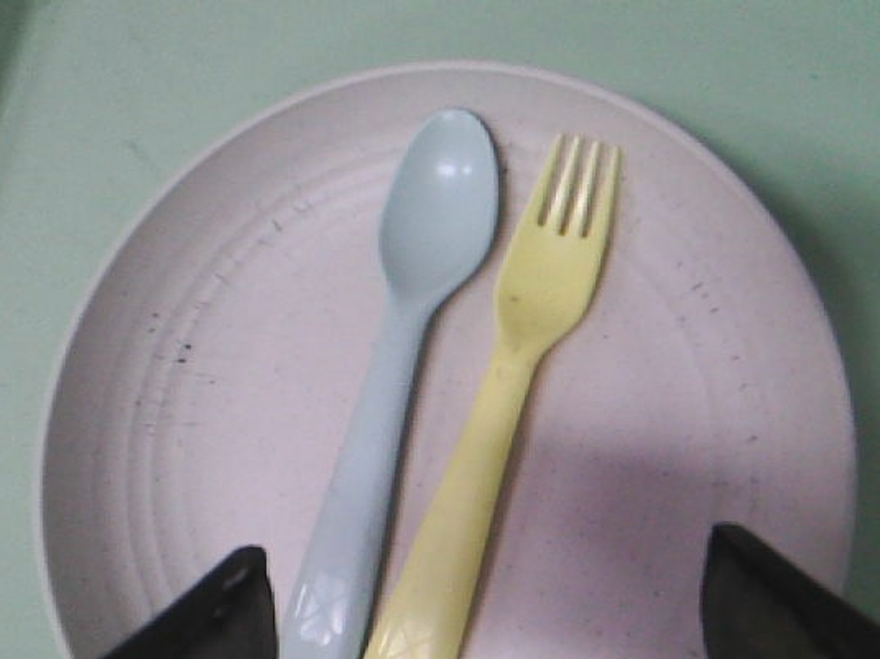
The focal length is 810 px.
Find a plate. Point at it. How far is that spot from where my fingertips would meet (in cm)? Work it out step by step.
Where the fingertips would meet: at (501, 597), depth ≈ 11.7 cm
Plate: at (691, 410), depth ≈ 20.6 cm
Ahead = object depth − fingertip depth = 20.6 − 11.7 = 8.9 cm
Right of the fingertips ≈ 5.1 cm
Down from the fingertips ≈ -2.3 cm
Total distance = √(ahead² + right² + down²) = √(8.9² + 5.1² + (-2.3)²) = 10.5 cm
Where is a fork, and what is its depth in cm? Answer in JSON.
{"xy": [553, 263], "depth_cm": 21.3}
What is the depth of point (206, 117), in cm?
24.9
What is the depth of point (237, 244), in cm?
22.8
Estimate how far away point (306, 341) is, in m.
0.226
